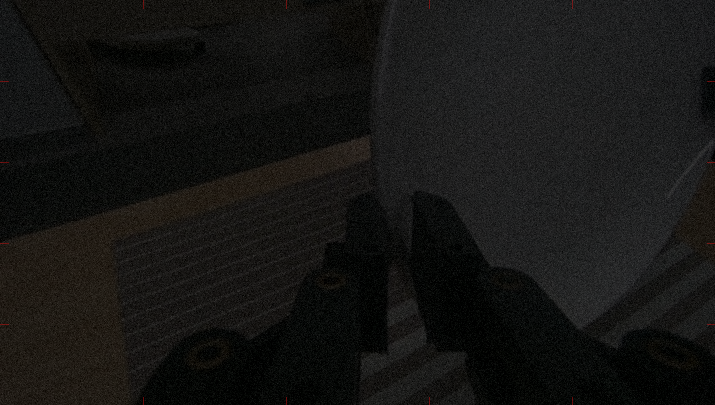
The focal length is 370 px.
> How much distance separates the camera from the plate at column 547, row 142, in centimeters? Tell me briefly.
The plate at column 547, row 142 sits about 16.2cm away.
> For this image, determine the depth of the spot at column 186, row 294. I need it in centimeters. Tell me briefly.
Close to 26.5cm.
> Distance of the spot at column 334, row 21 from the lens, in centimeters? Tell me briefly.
Estimated at 187.9cm.
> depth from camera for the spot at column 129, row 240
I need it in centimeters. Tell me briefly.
It's 29.3cm away.
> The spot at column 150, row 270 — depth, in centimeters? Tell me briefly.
27.6cm from the camera.
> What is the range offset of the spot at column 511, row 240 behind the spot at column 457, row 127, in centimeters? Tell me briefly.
The spot at column 511, row 240 sits 3.3cm further back.
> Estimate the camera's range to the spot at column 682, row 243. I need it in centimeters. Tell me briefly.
It's about 33.2cm away.
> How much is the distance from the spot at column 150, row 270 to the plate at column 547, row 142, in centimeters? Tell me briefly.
The distance is about 27.9cm.
